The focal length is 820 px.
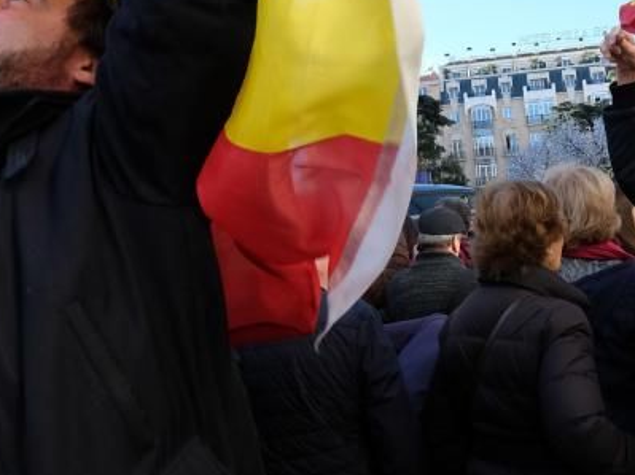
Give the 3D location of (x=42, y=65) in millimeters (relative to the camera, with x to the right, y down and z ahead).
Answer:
(-555, -363, 1786)

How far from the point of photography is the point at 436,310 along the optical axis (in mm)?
4011

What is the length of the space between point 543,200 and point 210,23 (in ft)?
5.85

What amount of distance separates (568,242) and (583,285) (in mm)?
174

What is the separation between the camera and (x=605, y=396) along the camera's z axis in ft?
9.46

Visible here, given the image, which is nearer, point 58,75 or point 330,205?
point 330,205

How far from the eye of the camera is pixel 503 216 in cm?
277

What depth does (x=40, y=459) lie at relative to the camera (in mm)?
1296

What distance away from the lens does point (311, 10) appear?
131cm

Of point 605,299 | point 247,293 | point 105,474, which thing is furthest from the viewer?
point 605,299

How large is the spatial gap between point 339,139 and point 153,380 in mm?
474

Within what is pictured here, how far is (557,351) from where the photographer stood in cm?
247

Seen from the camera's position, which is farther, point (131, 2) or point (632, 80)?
point (632, 80)

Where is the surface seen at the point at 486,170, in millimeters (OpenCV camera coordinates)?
(15791, -6212, 74926)

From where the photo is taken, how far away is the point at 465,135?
250 ft

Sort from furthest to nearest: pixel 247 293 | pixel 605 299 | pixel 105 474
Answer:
pixel 605 299
pixel 247 293
pixel 105 474

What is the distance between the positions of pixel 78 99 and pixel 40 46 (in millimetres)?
286

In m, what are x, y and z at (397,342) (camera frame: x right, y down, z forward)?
(0.36, 0.44, 3.60)

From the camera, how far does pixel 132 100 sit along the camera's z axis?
1.35 meters

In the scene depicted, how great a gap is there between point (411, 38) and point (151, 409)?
696 mm

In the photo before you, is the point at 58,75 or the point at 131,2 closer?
the point at 131,2

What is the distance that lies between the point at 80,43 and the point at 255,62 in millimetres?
603

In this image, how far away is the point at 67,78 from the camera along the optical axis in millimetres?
1824
